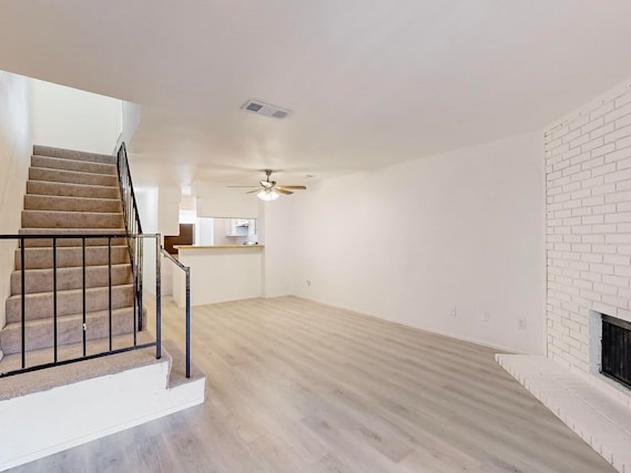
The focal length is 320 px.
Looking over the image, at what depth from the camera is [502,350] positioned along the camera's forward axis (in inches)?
139

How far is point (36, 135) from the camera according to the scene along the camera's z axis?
4952 mm

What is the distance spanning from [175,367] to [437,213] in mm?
3469

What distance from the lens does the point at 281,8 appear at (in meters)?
1.53

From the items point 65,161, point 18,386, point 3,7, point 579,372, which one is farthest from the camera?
point 65,161

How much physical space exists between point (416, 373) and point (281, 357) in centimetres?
138

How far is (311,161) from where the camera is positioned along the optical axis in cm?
449

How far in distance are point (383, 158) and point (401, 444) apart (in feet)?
11.2

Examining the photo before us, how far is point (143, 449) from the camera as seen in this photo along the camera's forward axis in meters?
1.95

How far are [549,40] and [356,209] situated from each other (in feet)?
12.4

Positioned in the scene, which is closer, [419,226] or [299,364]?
[299,364]

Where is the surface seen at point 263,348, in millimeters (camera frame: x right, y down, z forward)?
(-597, 1287, 3711)

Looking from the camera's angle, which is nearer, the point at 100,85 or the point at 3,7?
the point at 3,7

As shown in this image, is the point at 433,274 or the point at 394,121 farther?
the point at 433,274

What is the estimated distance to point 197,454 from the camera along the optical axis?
1904 millimetres

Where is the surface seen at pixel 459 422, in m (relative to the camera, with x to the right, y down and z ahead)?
(0.99, 1.28, 2.19)

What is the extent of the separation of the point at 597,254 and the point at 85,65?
397cm

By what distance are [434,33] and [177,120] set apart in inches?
89.7

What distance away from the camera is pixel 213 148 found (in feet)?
12.7

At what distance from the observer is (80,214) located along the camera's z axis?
349cm

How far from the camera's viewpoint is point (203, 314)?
17.4 ft

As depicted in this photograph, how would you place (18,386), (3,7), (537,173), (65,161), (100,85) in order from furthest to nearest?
(65,161)
(537,173)
(100,85)
(18,386)
(3,7)

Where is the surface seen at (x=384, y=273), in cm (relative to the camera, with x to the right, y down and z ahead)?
(106, 56, 496)
